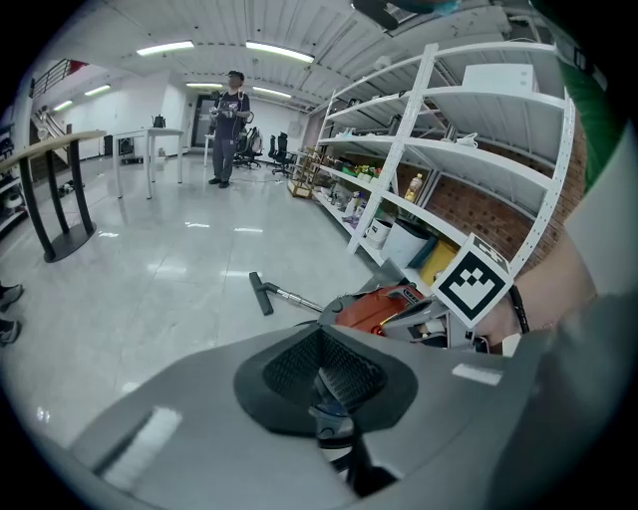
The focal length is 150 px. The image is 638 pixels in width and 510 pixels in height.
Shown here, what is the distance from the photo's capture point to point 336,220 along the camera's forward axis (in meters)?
1.984

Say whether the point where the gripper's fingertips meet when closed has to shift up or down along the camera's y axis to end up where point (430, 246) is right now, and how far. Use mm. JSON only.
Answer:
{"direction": "up", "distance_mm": 97}

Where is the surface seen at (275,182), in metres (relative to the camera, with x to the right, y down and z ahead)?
(-0.876, -1.473, 2.931)

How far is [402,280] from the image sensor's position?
1.470ft

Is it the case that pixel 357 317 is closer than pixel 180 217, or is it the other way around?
pixel 357 317

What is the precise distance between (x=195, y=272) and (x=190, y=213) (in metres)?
0.797

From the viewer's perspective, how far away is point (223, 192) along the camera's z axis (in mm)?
1718

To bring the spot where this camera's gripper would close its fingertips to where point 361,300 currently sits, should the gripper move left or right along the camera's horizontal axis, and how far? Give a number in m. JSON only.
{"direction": "right", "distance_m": 0.090}

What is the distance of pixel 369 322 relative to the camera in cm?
25.2

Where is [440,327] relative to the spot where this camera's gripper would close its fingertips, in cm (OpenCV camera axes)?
(14.9, 4.2, 3.9)

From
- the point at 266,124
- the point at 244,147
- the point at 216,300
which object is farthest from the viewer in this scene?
the point at 266,124

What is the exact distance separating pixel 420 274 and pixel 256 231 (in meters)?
1.311

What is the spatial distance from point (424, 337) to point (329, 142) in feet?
8.776

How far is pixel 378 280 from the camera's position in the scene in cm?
52.8

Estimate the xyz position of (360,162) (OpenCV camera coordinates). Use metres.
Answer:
(0.685, -1.440, 2.146)

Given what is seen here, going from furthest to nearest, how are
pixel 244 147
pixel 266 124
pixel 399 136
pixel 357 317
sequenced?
1. pixel 266 124
2. pixel 244 147
3. pixel 399 136
4. pixel 357 317

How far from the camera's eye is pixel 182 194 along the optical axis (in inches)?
53.62

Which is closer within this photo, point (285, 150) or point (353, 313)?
point (353, 313)

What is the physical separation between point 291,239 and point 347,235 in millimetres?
701

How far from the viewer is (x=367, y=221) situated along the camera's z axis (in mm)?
1167

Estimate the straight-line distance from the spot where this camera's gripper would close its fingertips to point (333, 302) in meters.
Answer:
0.284

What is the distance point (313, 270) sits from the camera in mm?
997

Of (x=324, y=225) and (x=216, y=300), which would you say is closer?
(x=216, y=300)

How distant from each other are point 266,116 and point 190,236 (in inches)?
231.65

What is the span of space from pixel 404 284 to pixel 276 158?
4.447 m

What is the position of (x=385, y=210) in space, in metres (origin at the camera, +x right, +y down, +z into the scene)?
(0.828, -0.516, 1.710)

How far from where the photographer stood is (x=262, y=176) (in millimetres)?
3158
